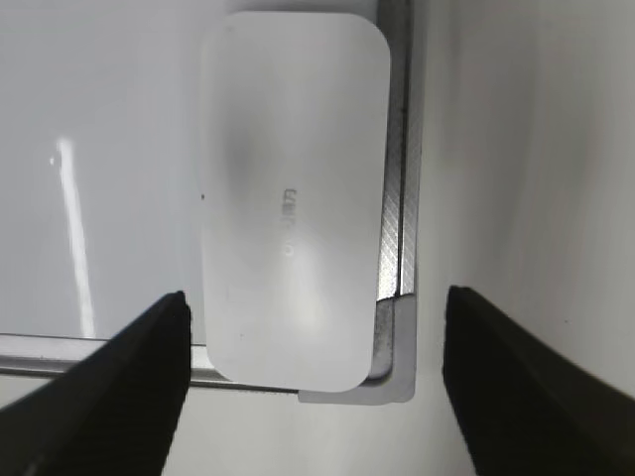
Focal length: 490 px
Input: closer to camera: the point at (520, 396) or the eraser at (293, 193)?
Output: point at (520, 396)
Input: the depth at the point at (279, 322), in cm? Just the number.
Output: 17.8
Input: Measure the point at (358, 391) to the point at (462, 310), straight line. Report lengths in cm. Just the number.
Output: 11.2
